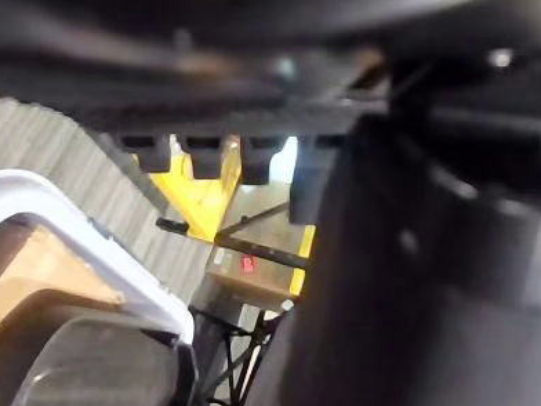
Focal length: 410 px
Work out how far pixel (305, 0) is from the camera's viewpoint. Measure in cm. It's roughly 4.2cm from the lens.
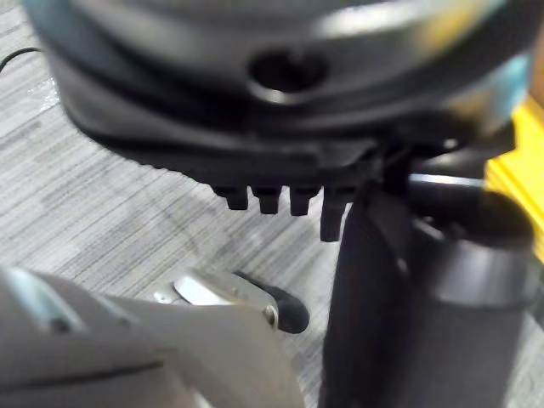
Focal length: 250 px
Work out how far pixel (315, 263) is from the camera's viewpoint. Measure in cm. It's roughly 58.1cm from the lens.
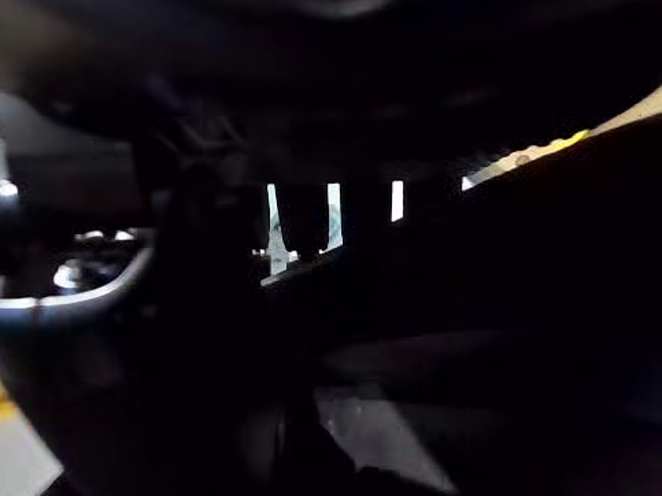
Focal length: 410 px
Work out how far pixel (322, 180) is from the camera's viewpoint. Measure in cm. It's roughly 6.5cm from the lens.
